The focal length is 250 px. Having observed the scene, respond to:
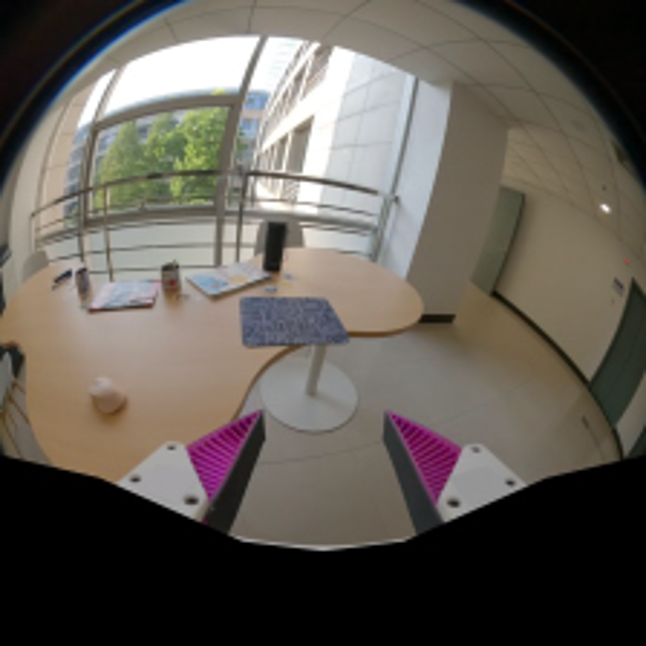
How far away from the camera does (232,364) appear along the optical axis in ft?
1.809

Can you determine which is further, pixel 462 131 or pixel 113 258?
pixel 113 258

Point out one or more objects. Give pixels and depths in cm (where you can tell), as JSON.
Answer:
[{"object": "wooden table", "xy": [174, 361], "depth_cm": 51.2}, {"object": "blue-grey patterned mat", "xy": [292, 321], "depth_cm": 74.2}, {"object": "small white mouse", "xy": [108, 399]}, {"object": "white wall", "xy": [549, 246]}, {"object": "light floor", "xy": [506, 361], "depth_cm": 221.6}, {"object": "book", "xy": [122, 289], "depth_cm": 69.0}]

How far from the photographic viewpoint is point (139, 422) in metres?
0.355

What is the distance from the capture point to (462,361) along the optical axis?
6.843 feet

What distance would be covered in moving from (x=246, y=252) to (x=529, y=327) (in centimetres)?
446.3

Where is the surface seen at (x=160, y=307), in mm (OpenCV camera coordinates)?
(-512, -47, 671)

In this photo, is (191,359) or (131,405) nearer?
(131,405)

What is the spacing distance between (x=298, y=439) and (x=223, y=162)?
2050mm

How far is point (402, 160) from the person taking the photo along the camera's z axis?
2.006 meters

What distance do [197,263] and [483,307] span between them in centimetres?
395.0

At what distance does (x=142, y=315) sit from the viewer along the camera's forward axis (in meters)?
0.617

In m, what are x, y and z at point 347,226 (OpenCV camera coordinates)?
(0.238, -0.946, 2.366)

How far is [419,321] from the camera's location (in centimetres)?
254.3

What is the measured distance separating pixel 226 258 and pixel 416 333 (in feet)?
6.331

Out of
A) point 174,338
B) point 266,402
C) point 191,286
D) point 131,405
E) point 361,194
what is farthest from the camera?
point 361,194

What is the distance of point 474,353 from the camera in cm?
224.5

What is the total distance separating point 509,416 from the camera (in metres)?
1.529
